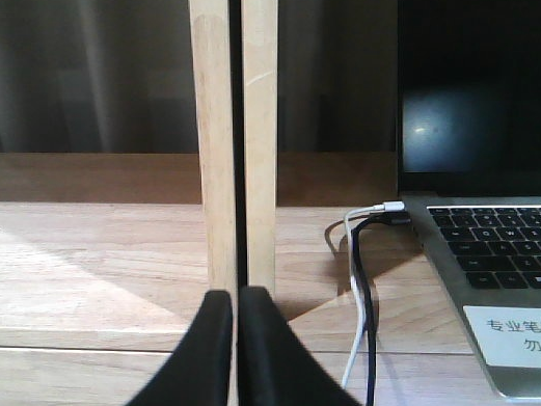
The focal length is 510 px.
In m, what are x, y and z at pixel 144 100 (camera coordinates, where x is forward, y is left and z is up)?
(0.658, 0.164, 0.134)

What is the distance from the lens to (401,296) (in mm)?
371

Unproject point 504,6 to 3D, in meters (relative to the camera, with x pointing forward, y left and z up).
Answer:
(0.463, -0.203, 0.171)

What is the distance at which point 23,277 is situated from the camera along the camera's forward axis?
15.03 inches

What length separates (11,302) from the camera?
1.169 ft

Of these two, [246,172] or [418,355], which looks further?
[418,355]

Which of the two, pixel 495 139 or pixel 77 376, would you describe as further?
pixel 495 139

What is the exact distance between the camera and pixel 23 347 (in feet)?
1.131

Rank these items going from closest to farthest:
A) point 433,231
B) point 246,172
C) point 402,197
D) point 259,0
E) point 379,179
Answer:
point 259,0 → point 246,172 → point 433,231 → point 402,197 → point 379,179

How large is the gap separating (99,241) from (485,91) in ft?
1.189

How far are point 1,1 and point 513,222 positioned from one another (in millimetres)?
589

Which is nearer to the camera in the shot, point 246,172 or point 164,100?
point 246,172

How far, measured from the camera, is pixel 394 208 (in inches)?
17.92

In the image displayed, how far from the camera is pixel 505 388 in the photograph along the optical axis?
29.2 cm

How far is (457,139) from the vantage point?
0.476 meters

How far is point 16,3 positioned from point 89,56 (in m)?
0.100

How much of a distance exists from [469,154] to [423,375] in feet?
0.706

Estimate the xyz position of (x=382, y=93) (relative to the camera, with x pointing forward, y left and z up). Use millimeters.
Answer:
(642, -137, 134)

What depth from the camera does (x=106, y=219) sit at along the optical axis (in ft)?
1.508

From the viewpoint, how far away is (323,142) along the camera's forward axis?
2.189 feet

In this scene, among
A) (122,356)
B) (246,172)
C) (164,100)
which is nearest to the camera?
(246,172)

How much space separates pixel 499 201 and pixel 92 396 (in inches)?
14.35

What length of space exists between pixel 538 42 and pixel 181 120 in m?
0.413
